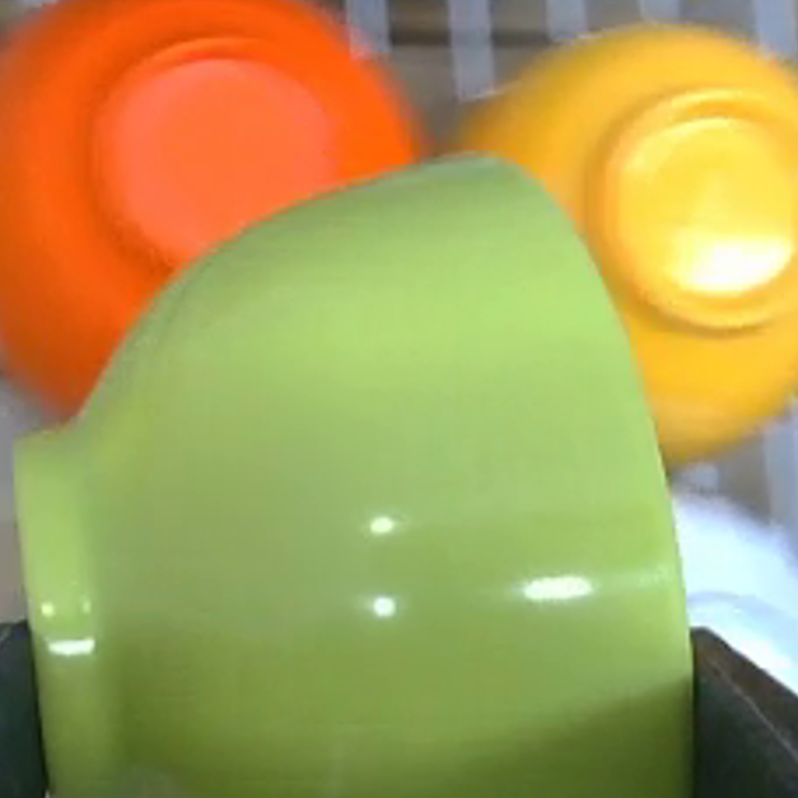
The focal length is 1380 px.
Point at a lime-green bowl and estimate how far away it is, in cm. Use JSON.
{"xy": [355, 586], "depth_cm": 12.7}
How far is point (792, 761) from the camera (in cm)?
10.3
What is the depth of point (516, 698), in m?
0.127
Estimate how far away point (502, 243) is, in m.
0.142
